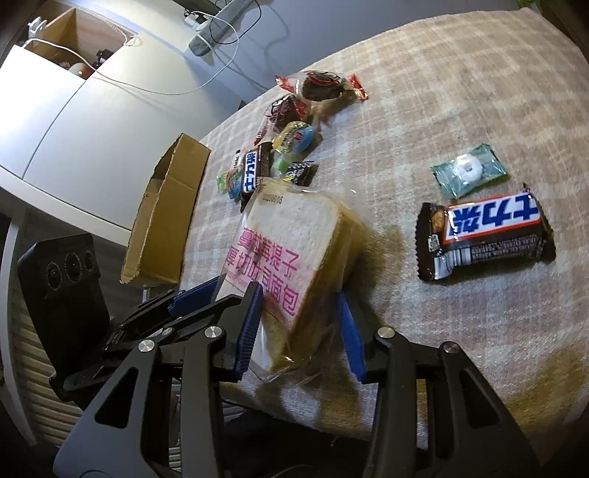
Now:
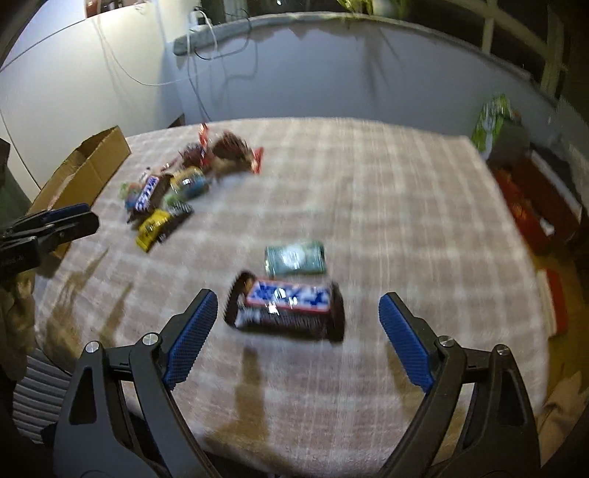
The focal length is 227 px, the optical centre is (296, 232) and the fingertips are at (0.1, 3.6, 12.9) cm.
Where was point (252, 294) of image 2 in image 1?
[451, 229]
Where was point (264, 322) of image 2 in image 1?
[476, 260]
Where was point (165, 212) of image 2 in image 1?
[281, 180]
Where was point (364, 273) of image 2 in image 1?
[543, 166]
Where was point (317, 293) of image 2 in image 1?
[523, 201]
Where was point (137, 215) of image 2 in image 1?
[249, 198]
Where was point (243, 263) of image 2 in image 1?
[411, 197]
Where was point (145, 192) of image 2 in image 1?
[248, 171]
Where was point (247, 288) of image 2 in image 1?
[437, 225]
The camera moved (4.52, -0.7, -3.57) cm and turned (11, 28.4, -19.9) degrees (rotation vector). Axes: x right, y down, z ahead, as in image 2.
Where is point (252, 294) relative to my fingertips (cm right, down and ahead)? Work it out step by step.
In image 1: (451, 229)
Lens distortion: too large to triangulate
Depth ≈ 14.3 cm
Right of the camera ≈ -2.9 cm
Down from the camera ≈ 4.1 cm
From the fingertips = (right, down, depth) - fingertips = (-2.9, 4.1, 14.3) - (0.1, 3.6, 12.9) = (-3.0, 0.5, 1.4) cm
If I closed now, would that point be between the fingertips? maybe
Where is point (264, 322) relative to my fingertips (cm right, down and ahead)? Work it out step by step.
In image 1: (476, 260)
Lens distortion: too large to triangulate
Depth ≈ 13.5 cm
Right of the camera ≈ -2.0 cm
Down from the camera ≈ 5.7 cm
From the fingertips = (right, down, depth) - fingertips = (-2.0, 5.7, 13.5) - (0.1, 3.6, 12.9) = (-2.1, 2.1, 0.6) cm
If I closed now, would that point be between the fingertips? no
